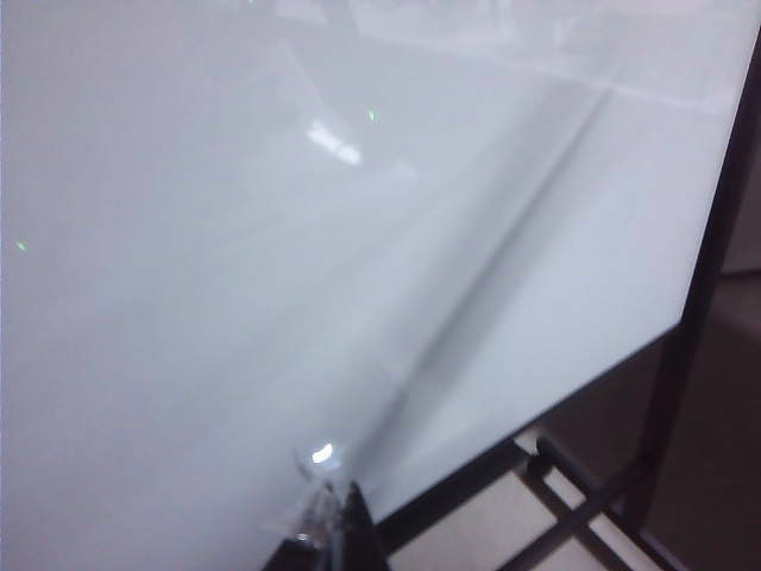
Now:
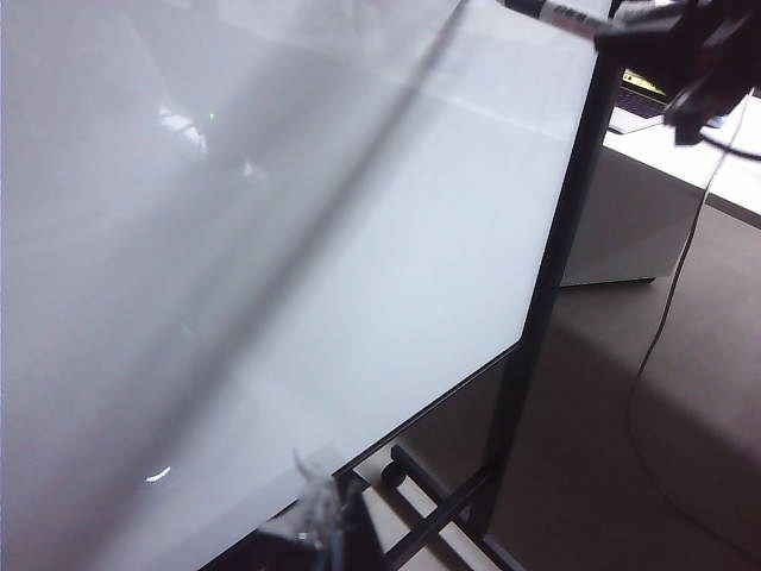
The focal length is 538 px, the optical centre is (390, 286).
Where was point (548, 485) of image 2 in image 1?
[710, 485]
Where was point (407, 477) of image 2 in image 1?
[553, 468]
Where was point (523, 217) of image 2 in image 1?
[682, 195]
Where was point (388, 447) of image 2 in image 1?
[534, 436]
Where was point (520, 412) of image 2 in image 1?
[679, 400]
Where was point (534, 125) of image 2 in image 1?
[693, 102]
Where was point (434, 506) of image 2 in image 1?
[583, 497]
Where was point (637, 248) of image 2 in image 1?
out of view
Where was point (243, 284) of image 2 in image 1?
[425, 264]
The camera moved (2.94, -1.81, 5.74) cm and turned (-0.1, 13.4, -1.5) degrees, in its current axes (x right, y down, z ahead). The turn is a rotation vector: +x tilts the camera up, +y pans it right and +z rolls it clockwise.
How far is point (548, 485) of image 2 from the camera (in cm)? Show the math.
Match in image 1: (710, 485)
Lens distortion: small
Corrected for the turn = (710, 485) rotated by (0.1, -13.4, 1.5) degrees = (553, 470)
Shift in y = 470 - 485 = -15 px
Pixels from centre = 470 - 286 = 184 px
Depth = (focal length * move down - pixels from centre * move ahead) / shift = (538 * (-1.81) - 184 * 5.74) / (-15) = (-973.78 - 1056.16) / (-15) = -2029.94 / (-15) = 135.3 cm
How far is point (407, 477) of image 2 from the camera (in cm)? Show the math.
Match in image 1: (553, 468)
Lens distortion: small
Corrected for the turn = (553, 468) rotated by (0.1, -13.4, 1.5) degrees = (418, 462)
Shift in y = 462 - 477 = -15 px
Pixels from centre = 462 - 286 = 176 px
Depth = (focal length * move down - pixels from centre * move ahead) / shift = (538 * (-1.81) - 176 * 5.74) / (-15) = (-973.78 - 1010.24) / (-15) = -1984.02 / (-15) = 132.3 cm
